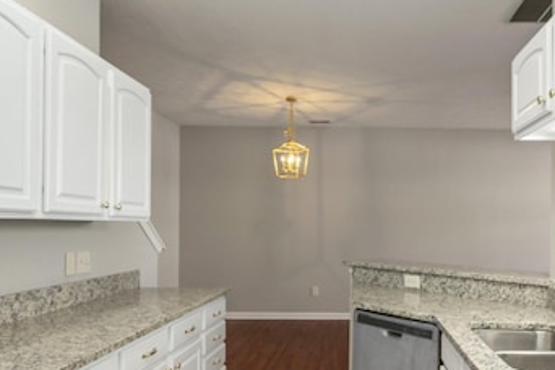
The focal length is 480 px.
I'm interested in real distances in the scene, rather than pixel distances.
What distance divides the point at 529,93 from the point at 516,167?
204 inches

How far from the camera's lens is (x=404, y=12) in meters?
2.98

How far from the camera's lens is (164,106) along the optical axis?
5867 mm

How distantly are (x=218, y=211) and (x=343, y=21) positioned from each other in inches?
162

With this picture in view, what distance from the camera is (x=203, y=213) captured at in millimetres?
6876

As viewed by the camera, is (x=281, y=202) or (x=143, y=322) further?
(x=281, y=202)

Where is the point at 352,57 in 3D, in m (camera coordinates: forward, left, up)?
(3.83, -0.62, 1.00)

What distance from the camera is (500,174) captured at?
20.7 feet

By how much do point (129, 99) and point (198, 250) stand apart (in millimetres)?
4386

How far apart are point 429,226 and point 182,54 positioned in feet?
13.1

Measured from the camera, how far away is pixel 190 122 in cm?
677

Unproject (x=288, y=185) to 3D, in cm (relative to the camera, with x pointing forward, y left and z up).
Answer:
(671, -19, -3)

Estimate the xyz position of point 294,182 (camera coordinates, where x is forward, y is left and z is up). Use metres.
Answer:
(6.70, -0.28, 0.01)

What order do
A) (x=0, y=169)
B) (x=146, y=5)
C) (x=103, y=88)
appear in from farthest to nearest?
(x=146, y=5), (x=103, y=88), (x=0, y=169)

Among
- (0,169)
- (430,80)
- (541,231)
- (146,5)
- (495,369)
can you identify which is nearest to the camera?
(495,369)

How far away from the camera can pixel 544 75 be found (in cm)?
157

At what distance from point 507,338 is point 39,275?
2.08 metres

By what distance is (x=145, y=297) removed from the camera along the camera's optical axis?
9.11 ft

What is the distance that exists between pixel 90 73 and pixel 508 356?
6.84 feet

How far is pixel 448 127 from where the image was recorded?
6363 mm

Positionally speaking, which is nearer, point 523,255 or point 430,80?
point 430,80

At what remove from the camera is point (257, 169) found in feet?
22.4

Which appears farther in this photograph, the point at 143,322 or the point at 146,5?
the point at 146,5
